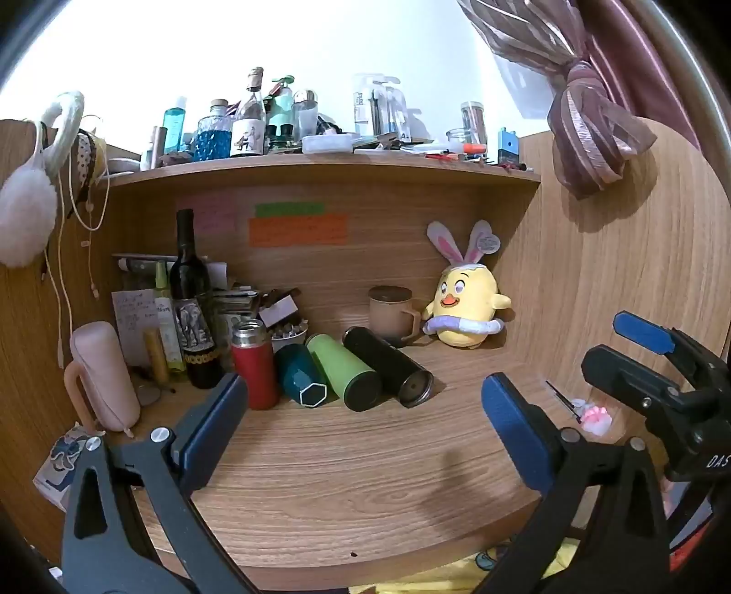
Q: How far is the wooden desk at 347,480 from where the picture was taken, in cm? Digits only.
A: 26.0
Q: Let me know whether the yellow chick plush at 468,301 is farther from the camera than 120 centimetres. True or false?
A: false
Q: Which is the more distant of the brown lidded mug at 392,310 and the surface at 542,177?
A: brown lidded mug at 392,310
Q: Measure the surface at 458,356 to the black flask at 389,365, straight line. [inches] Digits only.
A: 7.9
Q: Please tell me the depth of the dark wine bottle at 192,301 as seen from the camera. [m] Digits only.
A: 0.369
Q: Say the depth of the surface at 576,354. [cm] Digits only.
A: 36.0
